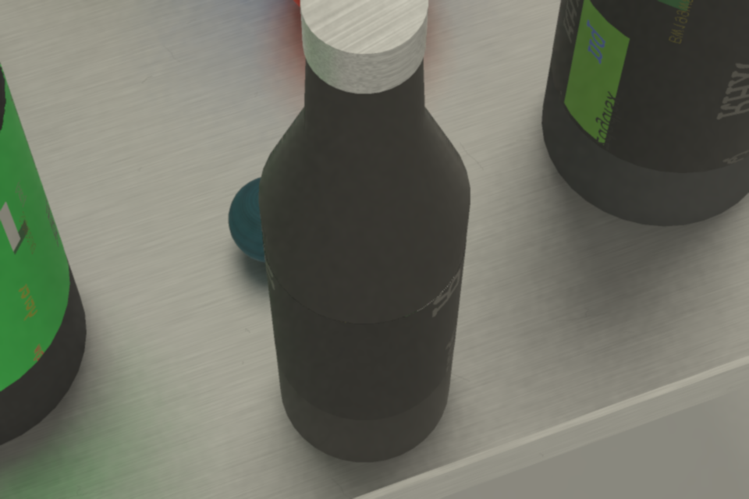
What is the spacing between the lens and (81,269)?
62.6 centimetres

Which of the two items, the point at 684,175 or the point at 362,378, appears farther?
the point at 684,175

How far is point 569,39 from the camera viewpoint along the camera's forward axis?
0.58 metres

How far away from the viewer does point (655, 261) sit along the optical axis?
629mm

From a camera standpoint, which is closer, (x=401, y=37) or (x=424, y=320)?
(x=401, y=37)

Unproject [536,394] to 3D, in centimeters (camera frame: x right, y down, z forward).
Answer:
(5.7, 5.1, 60.4)

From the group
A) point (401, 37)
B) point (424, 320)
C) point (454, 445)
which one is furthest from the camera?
point (454, 445)

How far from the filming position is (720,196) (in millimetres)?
623

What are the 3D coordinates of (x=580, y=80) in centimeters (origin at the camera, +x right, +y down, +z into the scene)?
(7.1, -5.8, 58.6)

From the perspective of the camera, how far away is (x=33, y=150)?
649 millimetres

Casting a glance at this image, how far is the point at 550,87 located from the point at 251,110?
116 mm

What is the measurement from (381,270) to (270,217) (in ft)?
0.12

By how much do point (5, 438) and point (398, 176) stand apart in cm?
21.6

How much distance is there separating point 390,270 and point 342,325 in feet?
0.11

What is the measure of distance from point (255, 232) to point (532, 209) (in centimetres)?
10.7

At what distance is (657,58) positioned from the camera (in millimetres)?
543

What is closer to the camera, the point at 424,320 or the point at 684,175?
the point at 424,320

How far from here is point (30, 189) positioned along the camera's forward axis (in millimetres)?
511

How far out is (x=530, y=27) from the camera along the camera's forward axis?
67.6cm

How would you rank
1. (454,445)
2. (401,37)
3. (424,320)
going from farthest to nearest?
(454,445), (424,320), (401,37)

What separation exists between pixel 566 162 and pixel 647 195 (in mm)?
35

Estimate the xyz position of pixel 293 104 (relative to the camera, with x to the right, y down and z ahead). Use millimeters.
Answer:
(-31, -56, 659)

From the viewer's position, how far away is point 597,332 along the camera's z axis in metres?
0.61
